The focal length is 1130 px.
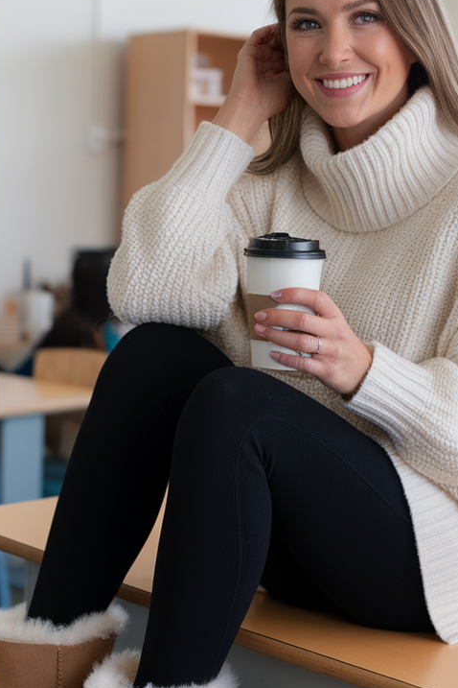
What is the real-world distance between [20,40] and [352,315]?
3.50 m

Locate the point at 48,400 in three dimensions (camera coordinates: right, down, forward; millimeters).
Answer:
(-488, 153, 3054)

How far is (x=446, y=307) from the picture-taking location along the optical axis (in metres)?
1.27

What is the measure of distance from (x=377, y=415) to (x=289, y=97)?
0.56m

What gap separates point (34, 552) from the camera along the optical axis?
53.2 inches

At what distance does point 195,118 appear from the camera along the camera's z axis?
4729 mm

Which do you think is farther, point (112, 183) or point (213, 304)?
point (112, 183)

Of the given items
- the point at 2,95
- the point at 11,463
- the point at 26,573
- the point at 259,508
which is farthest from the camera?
the point at 2,95

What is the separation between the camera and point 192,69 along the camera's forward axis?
180 inches

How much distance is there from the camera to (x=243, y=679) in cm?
120

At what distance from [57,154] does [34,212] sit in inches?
10.5

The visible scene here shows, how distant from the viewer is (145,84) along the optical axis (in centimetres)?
472

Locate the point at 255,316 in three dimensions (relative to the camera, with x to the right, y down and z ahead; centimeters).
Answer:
(3, -3, 114)

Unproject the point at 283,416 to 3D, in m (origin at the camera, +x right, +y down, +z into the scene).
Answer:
(0.05, 0.07, 1.10)

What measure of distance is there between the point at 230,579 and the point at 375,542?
165 mm

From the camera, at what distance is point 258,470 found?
42.7 inches

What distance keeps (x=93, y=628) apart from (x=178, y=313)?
385 mm

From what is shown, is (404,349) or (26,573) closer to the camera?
(404,349)

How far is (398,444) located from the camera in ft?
3.90

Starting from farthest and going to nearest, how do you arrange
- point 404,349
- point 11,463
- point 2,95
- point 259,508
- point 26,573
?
point 2,95 > point 11,463 > point 26,573 > point 404,349 > point 259,508

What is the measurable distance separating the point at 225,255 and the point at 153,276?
0.11 m

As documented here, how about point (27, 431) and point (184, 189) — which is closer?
point (184, 189)

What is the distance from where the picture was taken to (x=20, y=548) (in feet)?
4.52
